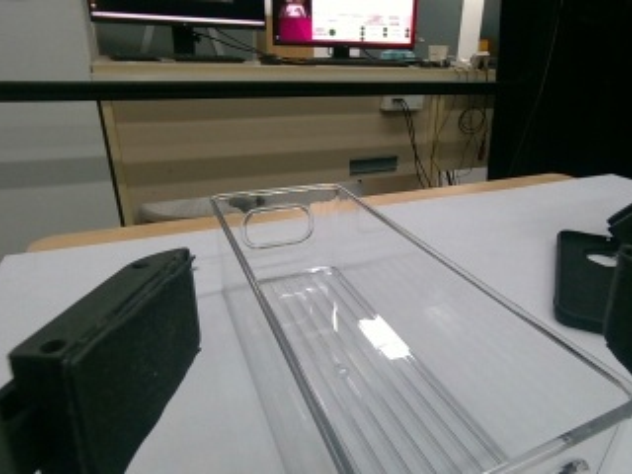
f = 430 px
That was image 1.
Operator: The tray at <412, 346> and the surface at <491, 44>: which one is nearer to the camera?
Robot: The tray at <412, 346>
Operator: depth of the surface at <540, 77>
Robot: About 1.38 meters
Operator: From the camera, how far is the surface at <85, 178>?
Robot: About 1.33 meters
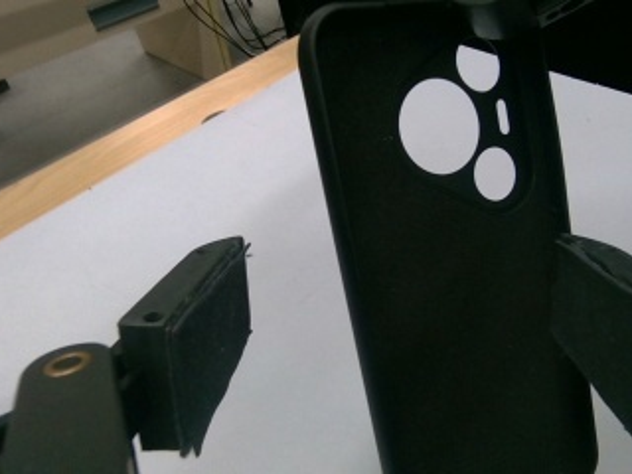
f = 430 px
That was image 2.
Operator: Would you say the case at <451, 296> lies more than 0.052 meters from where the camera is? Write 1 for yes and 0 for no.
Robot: 1
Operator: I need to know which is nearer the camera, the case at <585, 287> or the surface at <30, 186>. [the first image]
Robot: The case at <585, 287>
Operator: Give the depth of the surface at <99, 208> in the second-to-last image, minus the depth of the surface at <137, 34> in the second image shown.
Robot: -0.73 meters
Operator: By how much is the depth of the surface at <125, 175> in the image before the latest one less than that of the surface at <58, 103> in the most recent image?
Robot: 0.34 meters
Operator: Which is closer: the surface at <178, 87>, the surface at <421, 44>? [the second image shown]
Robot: The surface at <421, 44>
